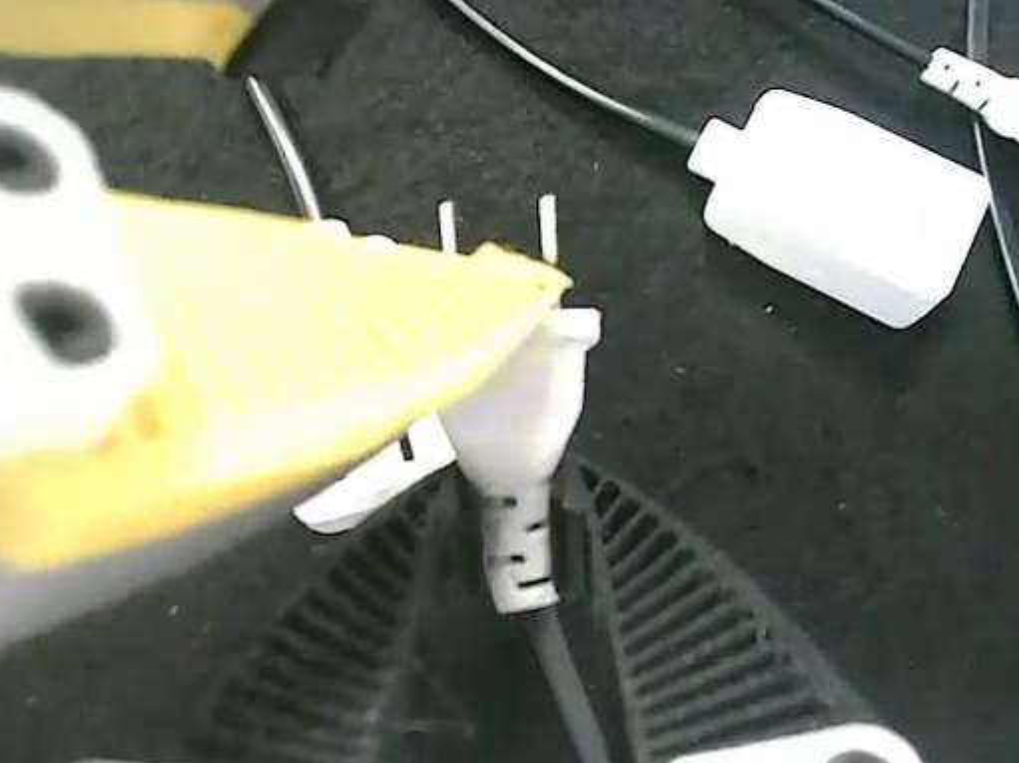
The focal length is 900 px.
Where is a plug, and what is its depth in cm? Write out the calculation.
Position in the image: (796, 174)
Edges: (701, 134), (961, 264)
Size in the image = sqrt((961 - 701)^2 + (264 - 134)^2) = 291 px
True size: about 5.7 cm
Depth = focal length * true size / size in the image = 900 * 5.7 / 291 = 17.6 cm
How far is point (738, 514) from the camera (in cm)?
18.1
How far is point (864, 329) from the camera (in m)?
0.191
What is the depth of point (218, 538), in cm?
6.1
